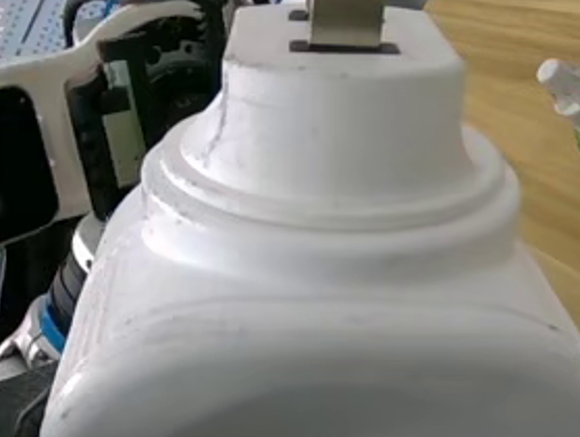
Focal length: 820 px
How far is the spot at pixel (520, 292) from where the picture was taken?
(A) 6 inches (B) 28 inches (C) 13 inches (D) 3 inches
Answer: D
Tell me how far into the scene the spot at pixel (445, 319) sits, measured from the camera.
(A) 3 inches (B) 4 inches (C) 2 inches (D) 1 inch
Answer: A
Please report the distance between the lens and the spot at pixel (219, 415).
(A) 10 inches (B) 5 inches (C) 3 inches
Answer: C
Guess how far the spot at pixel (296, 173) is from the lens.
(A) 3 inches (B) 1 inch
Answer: A
